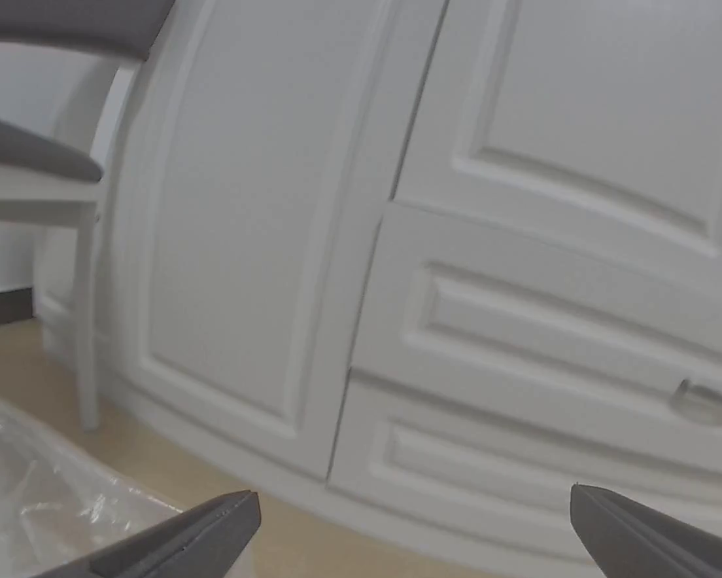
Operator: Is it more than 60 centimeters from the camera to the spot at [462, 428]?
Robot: no
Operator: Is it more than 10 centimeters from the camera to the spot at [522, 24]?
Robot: yes
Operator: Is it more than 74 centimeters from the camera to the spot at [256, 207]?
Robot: no
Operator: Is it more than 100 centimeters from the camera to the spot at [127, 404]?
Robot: no
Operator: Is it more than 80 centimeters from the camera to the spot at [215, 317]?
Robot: no
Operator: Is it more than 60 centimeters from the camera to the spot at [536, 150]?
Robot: no
